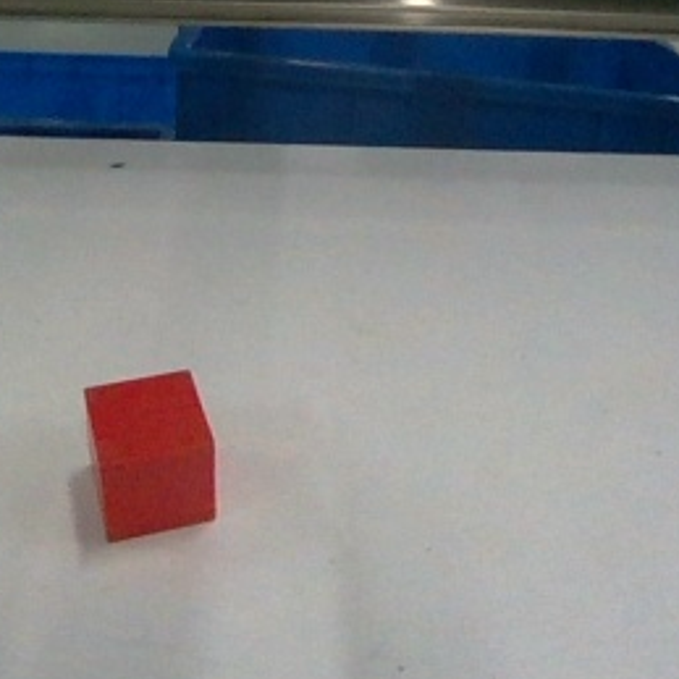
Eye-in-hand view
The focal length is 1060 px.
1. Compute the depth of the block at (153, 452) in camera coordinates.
317mm
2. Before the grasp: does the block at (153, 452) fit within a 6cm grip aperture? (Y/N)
Y
